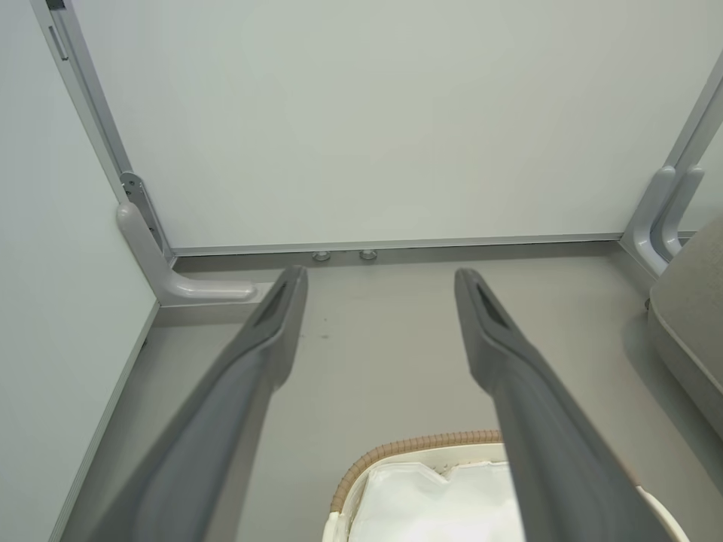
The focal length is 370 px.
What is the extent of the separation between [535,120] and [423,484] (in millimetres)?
558

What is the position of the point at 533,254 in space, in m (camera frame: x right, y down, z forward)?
(0.395, -0.039, 0.830)

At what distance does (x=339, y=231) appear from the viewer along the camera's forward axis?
0.703 metres

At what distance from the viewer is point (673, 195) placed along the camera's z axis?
2.317ft

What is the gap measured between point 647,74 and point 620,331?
0.443 m

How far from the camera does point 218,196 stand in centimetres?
63.1

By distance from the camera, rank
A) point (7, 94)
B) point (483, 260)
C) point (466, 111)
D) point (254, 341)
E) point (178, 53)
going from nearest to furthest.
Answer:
point (254, 341)
point (7, 94)
point (178, 53)
point (466, 111)
point (483, 260)

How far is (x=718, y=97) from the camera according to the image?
0.584 meters

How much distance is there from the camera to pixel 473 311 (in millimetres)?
91

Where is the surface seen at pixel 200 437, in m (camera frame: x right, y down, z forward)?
(-0.027, 0.028, 0.062)

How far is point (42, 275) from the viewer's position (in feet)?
1.196

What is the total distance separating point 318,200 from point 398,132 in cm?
18.2

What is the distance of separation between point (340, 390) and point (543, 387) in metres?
0.538

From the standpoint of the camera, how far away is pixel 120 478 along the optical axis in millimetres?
479

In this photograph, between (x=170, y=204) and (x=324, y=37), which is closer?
(x=324, y=37)

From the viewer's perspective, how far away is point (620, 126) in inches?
23.71

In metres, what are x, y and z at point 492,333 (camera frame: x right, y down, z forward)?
(0.030, 0.014, 0.083)

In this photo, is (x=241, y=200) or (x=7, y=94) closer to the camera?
(x=7, y=94)

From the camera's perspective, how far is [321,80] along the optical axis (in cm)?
51.9

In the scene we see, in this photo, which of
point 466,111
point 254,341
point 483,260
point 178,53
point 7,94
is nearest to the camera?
point 254,341

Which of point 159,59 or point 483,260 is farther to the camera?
point 483,260

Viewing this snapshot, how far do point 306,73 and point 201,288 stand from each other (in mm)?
372

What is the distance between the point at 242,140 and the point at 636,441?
741mm
